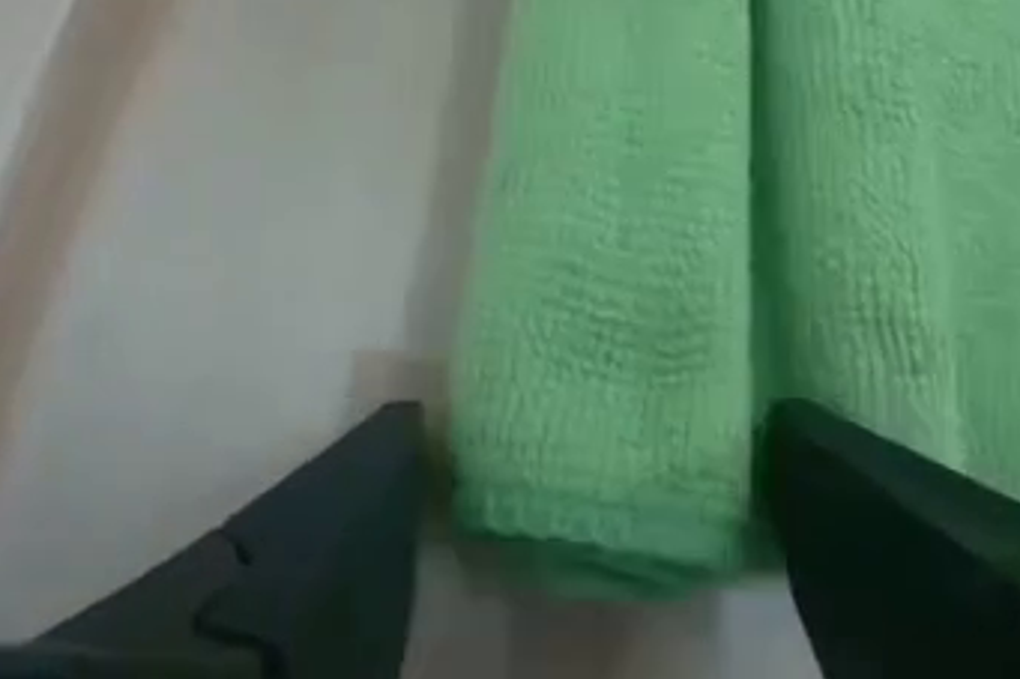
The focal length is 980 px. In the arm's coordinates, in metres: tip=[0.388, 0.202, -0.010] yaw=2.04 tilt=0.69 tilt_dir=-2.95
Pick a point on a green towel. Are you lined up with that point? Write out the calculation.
Green towel: pixel (973, 121)
Where the gripper would land, going straight down: (594, 436)
Offset right in the image ≈ 0.052 m
Offset up in the image ≈ 0.043 m
Image right, in the arm's axes = (cos(yaw), sin(yaw)) = (cos(2.04), sin(2.04)) = (-0.452, 0.892)
Image up, in the arm's axes = (-sin(yaw), cos(yaw)) = (-0.892, -0.452)
Move = offset right × image right + offset up × image up = 0.052 × (-0.452, 0.892) + 0.043 × (-0.892, -0.452) = (-0.062, 0.027) m
New position = tip + move = (0.388, 0.202) + (-0.062, 0.027) = (0.326, 0.229) m
Distance to move = √((-0.062)² + 0.027²) = 0.068 m
Lined up (within 0.02 m)? 0.068 ≥ 0.02, so no
